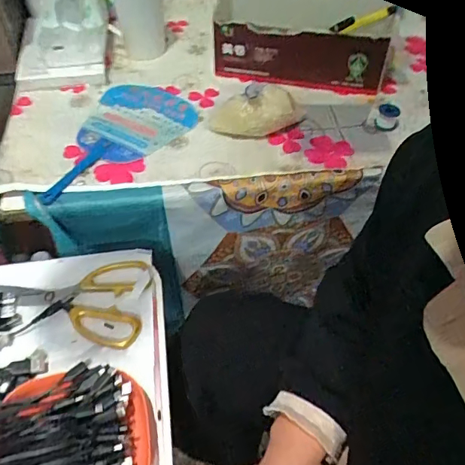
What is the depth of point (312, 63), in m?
0.706
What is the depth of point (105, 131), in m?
0.679
